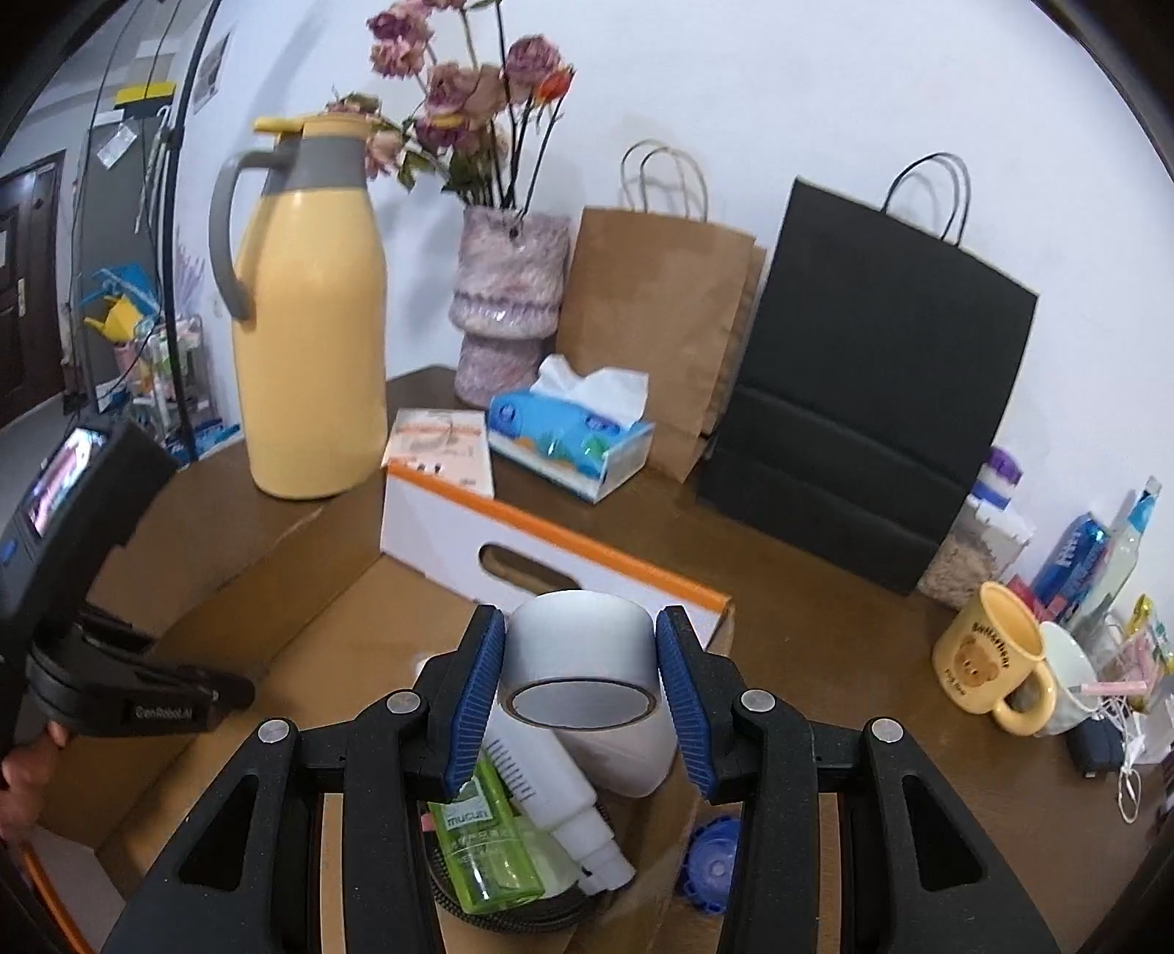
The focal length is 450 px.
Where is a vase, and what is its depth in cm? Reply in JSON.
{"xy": [511, 273], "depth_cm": 43.1}
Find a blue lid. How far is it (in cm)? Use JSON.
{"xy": [706, 872], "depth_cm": 15.0}
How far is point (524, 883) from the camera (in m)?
0.118
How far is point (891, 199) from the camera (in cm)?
30.2
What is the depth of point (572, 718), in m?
0.114
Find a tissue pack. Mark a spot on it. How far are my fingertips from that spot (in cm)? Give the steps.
Where the fingertips would meet: pixel (583, 623), depth: about 12.9 cm
Tissue pack: pixel (564, 442), depth: about 39.2 cm
Forward = object depth - fingertip depth = 39.2 - 12.9 = 26.3 cm
Right of the fingertips: about -1.4 cm
Down from the fingertips: about -8.6 cm
Total distance = sqrt(forward^2 + right^2 + down^2) = sqrt(26.3^2 + (-1.4)^2 + (-8.6)^2) = 27.7 cm
